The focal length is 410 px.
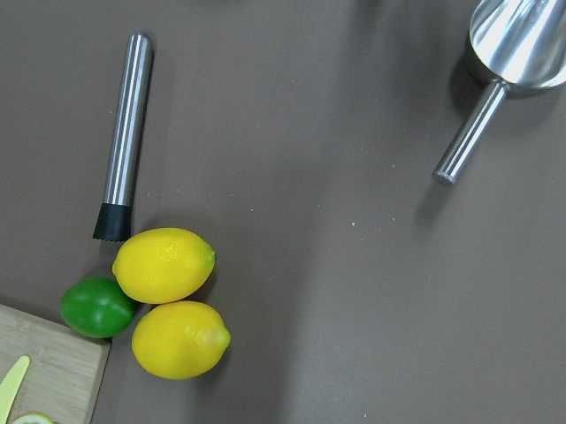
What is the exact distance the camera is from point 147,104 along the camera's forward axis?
1.360 feet

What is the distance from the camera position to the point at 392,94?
38.4cm

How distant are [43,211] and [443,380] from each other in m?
0.42

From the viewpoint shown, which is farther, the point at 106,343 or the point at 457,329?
the point at 106,343

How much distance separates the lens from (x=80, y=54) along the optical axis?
427 millimetres

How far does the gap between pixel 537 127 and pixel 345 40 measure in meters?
0.19

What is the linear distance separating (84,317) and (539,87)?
43.1cm

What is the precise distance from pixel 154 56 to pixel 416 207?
30.0cm

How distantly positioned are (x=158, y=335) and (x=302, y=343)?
0.13 meters

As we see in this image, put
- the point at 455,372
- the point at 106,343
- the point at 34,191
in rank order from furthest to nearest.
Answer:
the point at 34,191 > the point at 106,343 > the point at 455,372

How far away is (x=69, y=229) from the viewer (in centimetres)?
41.8

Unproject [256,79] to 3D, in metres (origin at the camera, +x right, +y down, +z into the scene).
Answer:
(-0.027, -0.130, 0.402)

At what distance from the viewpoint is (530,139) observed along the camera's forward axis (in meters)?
0.37

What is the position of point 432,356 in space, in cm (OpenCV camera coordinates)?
(13.3, 13.1, 36.8)

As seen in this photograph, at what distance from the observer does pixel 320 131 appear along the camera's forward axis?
391mm

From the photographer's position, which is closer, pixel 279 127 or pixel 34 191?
pixel 279 127

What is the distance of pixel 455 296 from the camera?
14.50 inches

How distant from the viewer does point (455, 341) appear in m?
0.37

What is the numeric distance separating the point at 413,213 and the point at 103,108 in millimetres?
326

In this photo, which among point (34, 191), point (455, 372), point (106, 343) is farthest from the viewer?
point (34, 191)

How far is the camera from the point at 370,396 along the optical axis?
1.223 ft

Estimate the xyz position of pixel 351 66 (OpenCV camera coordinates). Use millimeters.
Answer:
(64, -138, 391)
